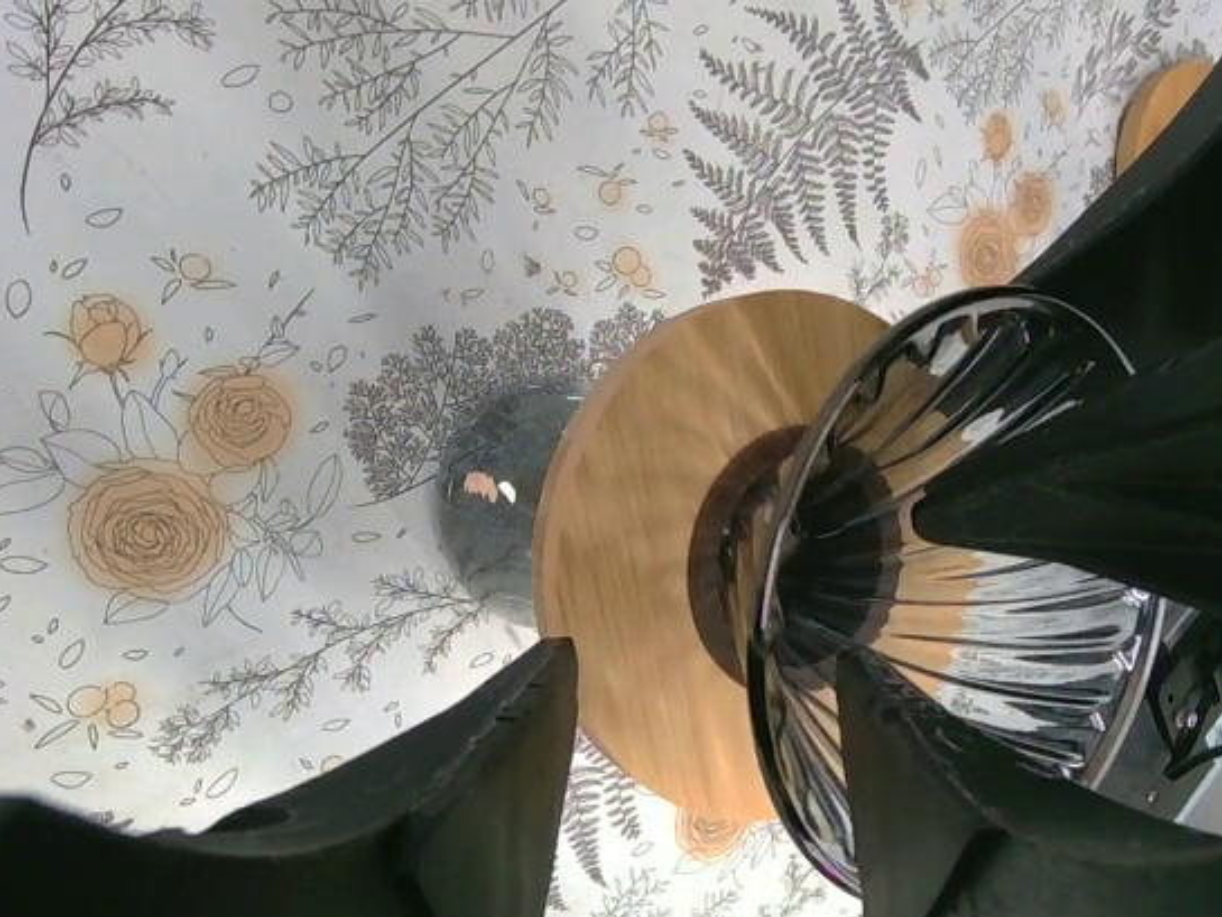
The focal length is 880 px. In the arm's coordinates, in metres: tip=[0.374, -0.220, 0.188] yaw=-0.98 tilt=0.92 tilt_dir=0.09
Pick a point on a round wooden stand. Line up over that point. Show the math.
Round wooden stand: at (714, 393)
Going straight down, the gripper lands at: (618, 628)
Error right in the picture ~ 0.020 m
Error up in the picture ~ 0.048 m
Picture right, in the arm's axes = (cos(yaw), sin(yaw)) = (cos(-0.98), sin(-0.98)) = (0.557, -0.830)
Picture up, in the arm's axes = (-sin(yaw), cos(yaw)) = (0.830, 0.557)
Move = error right * picture right + error up * picture up = 0.020 * (0.557, -0.830) + 0.048 * (0.830, 0.557) = (0.051, 0.010) m
Goal = tip + move = (0.374, -0.220) + (0.051, 0.010) = (0.425, -0.210) m
Length of the move = sqrt(0.051**2 + 0.010**2) = 0.052 m
Already lined up (within 0.02 m)? 0.052 >= 0.02, so no
